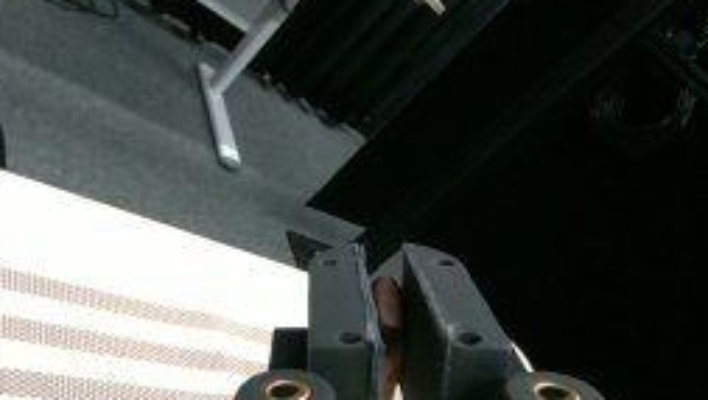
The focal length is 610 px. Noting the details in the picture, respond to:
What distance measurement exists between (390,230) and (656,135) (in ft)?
2.252

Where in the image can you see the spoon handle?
(384, 339)

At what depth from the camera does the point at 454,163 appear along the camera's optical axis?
161.7 cm

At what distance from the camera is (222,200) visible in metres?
1.676

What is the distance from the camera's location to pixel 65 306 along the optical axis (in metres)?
0.242

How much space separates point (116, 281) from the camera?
27.2 centimetres

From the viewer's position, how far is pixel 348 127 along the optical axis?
2782 millimetres

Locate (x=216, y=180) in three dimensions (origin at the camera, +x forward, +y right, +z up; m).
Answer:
(1.730, -0.392, 0.054)

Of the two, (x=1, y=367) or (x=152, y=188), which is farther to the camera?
(x=152, y=188)

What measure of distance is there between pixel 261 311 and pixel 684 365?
1181 mm

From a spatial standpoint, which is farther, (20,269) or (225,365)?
(225,365)

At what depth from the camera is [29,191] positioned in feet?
0.892

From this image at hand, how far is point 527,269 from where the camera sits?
1.520 meters

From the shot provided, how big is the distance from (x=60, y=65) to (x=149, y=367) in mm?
1531

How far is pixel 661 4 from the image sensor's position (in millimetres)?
1357

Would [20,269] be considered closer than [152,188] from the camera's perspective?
Yes

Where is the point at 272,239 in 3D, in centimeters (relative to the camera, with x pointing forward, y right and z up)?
(172.8, -23.3, -11.3)

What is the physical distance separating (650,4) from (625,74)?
168 millimetres
